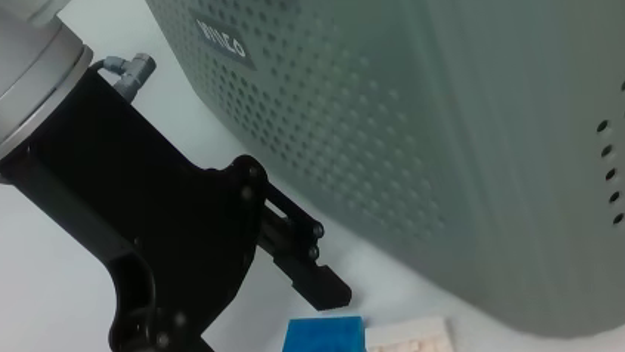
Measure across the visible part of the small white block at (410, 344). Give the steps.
Actual size ≈ 3.1 cm
Edge pixels: (368, 351), (450, 339)
Size in the image = √((450 - 368)² + (351 - 339)²) = 83 px
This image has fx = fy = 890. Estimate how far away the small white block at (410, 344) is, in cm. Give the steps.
Distance from the camera = focal length × actual size / size in the image = 890 × 3.1 / 83 = 33.2 cm
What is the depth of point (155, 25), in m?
0.668
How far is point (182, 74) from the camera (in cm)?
59.5
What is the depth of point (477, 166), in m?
0.280
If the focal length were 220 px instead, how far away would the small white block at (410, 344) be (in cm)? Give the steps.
Distance from the camera = focal length × actual size / size in the image = 220 × 3.1 / 83 = 8.2 cm
